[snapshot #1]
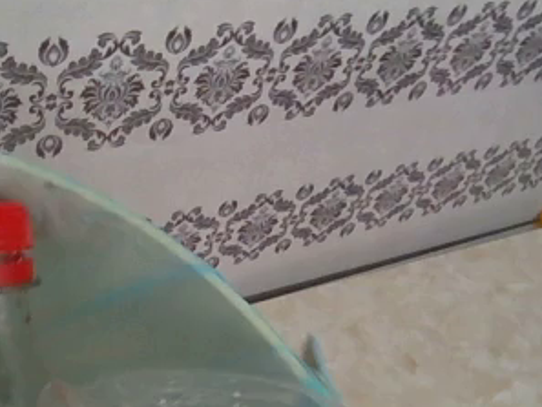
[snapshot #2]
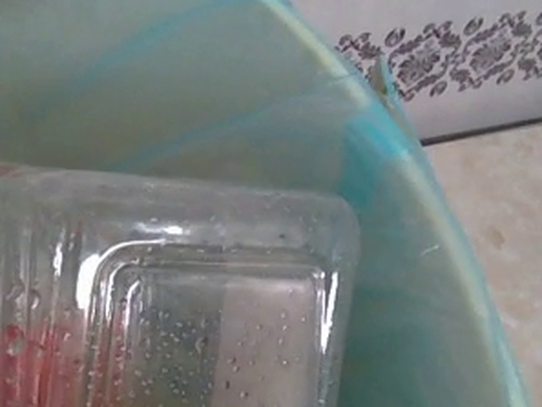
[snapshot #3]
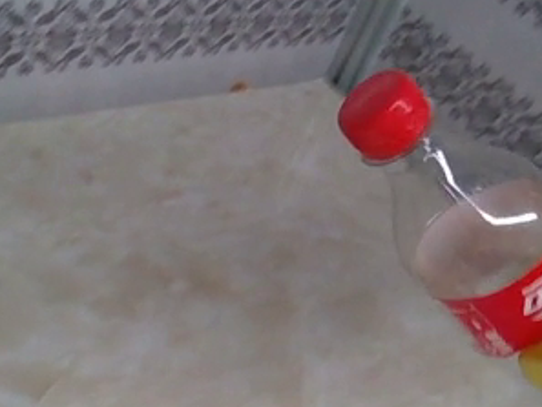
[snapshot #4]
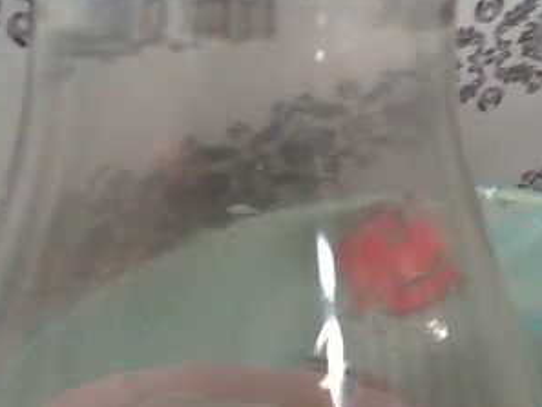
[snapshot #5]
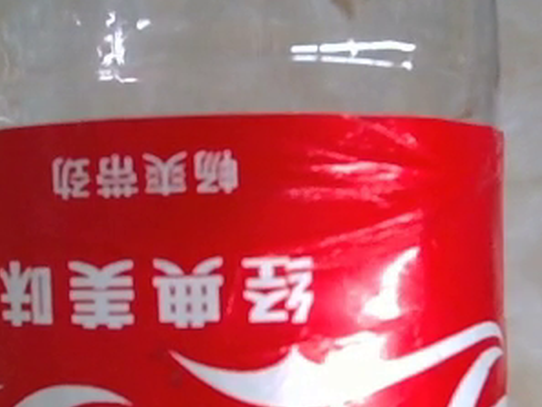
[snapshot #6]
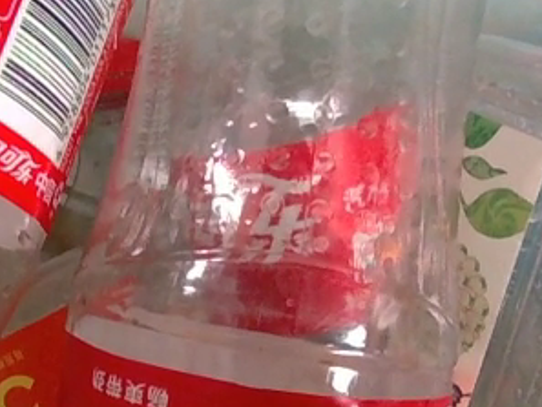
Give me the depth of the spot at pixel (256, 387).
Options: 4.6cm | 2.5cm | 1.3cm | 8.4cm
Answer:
8.4cm
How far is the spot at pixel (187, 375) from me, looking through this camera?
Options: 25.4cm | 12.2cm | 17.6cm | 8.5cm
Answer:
8.5cm
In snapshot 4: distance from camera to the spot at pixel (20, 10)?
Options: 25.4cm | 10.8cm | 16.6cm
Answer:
25.4cm
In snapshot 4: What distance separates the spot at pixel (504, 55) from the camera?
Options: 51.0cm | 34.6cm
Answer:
34.6cm
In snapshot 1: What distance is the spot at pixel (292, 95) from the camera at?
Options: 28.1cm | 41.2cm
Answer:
41.2cm
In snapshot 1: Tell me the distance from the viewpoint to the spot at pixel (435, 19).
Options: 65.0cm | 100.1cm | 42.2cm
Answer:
42.2cm
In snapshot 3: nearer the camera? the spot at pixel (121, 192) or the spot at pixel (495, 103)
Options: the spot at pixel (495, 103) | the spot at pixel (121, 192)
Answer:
the spot at pixel (121, 192)
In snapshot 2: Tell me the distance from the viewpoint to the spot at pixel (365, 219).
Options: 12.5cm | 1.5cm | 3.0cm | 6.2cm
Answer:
12.5cm
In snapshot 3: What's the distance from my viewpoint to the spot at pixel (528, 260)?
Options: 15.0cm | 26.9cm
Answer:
26.9cm
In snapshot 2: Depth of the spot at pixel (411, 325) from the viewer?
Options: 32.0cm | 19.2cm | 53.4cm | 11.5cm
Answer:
11.5cm
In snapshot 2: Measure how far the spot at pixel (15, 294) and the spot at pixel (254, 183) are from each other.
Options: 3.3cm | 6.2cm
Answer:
6.2cm
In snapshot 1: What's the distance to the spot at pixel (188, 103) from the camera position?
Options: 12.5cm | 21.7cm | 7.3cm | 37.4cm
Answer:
37.4cm
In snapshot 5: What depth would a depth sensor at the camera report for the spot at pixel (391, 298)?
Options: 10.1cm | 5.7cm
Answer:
5.7cm
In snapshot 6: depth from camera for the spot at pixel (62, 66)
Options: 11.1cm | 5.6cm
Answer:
11.1cm
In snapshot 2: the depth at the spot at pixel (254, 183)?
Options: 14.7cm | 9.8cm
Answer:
14.7cm
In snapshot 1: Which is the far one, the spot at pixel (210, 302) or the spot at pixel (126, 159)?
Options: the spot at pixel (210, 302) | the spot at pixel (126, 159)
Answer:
the spot at pixel (126, 159)
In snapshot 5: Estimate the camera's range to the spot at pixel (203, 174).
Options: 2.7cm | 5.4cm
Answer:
5.4cm
